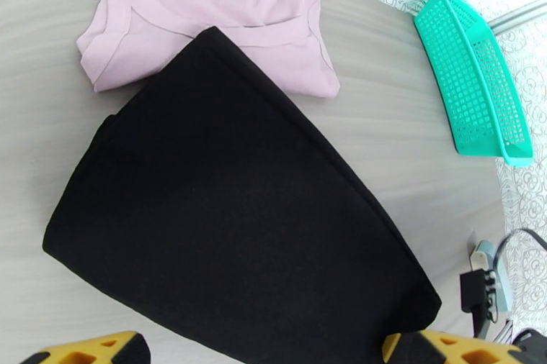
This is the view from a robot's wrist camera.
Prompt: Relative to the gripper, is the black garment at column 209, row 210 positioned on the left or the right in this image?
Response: Left

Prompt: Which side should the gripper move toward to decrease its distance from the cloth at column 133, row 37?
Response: Left

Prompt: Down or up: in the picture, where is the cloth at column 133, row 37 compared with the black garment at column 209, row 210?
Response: Up

